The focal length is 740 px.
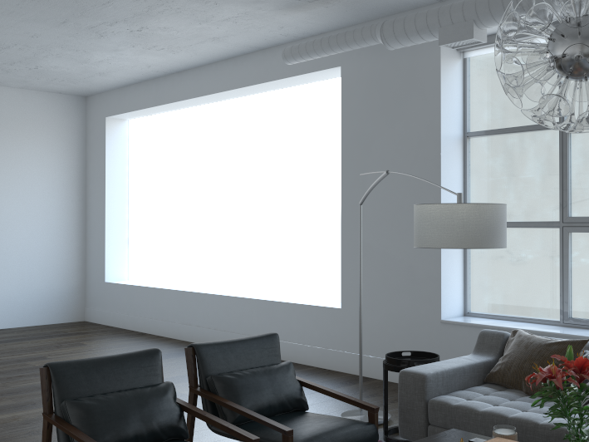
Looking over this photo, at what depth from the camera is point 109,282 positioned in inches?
403

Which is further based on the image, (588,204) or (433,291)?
(588,204)

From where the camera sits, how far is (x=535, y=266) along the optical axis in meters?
16.4

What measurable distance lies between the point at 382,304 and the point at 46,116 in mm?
6126

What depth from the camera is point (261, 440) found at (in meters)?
3.80

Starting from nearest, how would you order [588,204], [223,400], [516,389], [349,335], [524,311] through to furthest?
[223,400]
[516,389]
[349,335]
[524,311]
[588,204]

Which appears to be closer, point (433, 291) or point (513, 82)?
point (513, 82)

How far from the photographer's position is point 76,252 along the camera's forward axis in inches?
420

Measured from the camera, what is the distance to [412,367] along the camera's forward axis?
430 centimetres

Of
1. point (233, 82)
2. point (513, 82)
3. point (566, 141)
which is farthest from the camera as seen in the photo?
point (233, 82)

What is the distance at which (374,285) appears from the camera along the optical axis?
660 centimetres

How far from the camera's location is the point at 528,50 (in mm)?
2519

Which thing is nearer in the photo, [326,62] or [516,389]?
[516,389]

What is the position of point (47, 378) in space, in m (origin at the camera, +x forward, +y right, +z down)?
(3.67, -1.20, 0.77)

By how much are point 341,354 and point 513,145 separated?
1079cm

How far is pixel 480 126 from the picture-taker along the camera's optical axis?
16.4m

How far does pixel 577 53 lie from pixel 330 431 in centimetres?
236

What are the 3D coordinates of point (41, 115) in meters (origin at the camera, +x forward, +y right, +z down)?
(10.34, -3.49, -1.46)

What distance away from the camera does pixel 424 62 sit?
6.17m

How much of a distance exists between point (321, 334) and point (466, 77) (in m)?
2.75

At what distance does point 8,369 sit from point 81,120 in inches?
180

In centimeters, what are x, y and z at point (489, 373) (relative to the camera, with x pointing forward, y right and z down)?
(444, 119, 93)

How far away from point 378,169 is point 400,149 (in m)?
0.30
